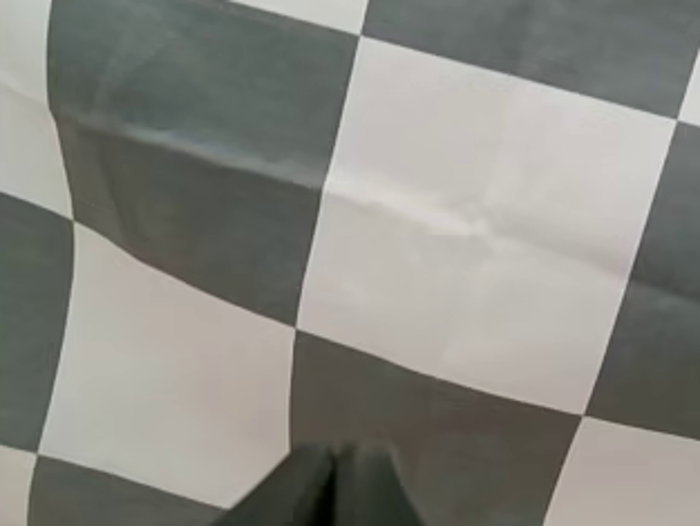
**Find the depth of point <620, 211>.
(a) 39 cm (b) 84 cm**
(a)

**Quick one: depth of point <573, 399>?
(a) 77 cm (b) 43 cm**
(b)

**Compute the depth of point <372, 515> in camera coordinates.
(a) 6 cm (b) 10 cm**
(b)

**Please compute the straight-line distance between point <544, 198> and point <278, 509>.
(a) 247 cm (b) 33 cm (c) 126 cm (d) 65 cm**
(b)

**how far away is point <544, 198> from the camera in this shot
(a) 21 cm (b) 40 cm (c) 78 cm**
(b)

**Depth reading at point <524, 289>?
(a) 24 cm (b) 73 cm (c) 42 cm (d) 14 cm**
(c)

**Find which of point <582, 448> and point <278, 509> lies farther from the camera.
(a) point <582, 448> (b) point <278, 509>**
(a)

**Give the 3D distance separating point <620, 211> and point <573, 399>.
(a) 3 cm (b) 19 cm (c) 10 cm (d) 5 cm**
(c)

